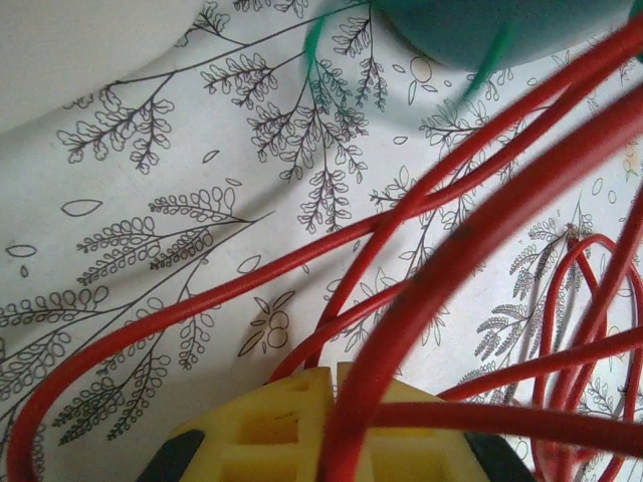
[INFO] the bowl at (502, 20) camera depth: 9.8 cm
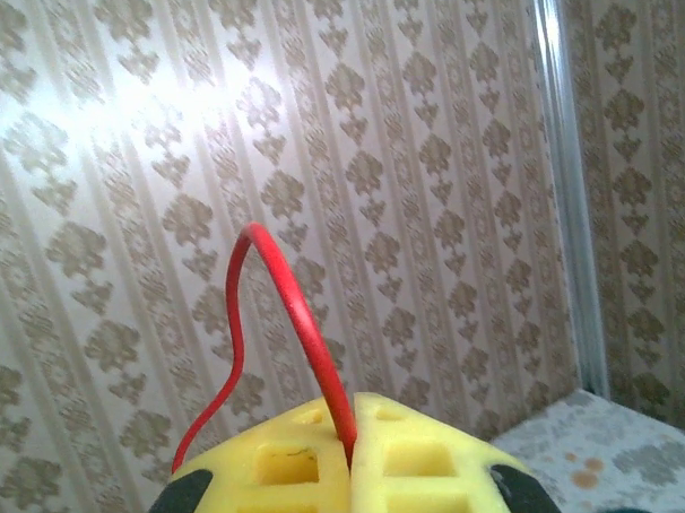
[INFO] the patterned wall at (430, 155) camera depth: 75.8 cm
